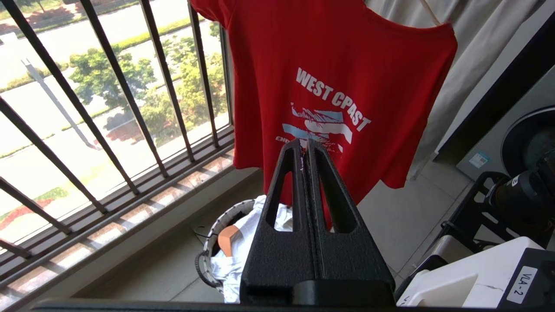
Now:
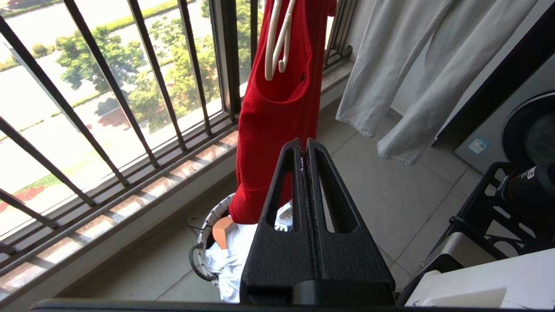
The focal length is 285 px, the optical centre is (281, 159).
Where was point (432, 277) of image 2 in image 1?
[422, 275]
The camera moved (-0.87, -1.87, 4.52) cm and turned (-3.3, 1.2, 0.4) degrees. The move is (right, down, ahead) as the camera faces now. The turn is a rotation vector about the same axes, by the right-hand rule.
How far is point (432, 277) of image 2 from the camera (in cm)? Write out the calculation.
In image 1: (422, 275)
Lens distortion: small
Corrected for the turn = (422, 275) rotated by (3.3, -1.2, -0.4) degrees = (412, 254)
Parallax in y = 254 − 277 = -23 px
Pixels from centre = 254 − 159 = 95 px
Depth = (focal length × move down − pixels from centre × move ahead) ÷ parallax = (285 × (-1.87) − 95 × 4.52) ÷ (-23) = (-532.95 − 429.4) ÷ (-23) = -962.35 ÷ (-23) = 41.8 cm
